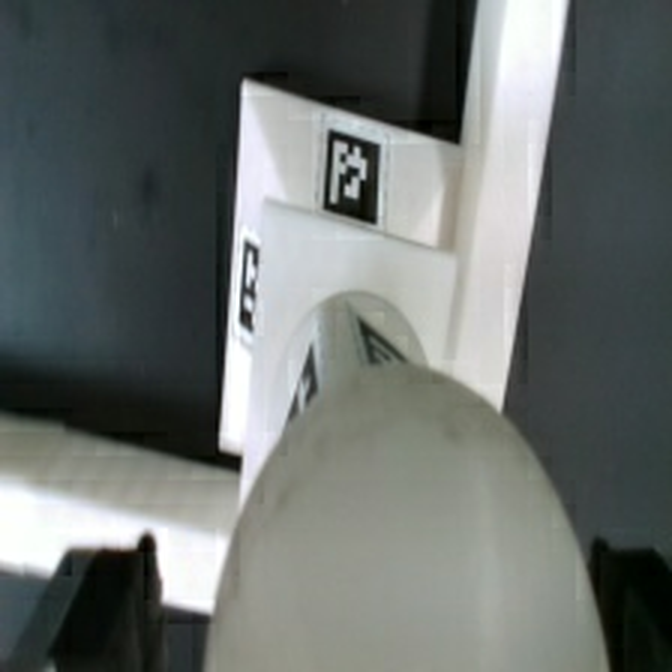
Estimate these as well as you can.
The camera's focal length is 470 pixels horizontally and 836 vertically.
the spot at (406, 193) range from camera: 0.17 m.
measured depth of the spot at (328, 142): 0.17 m.
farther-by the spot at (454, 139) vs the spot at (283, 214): 0.06 m.
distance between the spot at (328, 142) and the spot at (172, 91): 0.06 m.
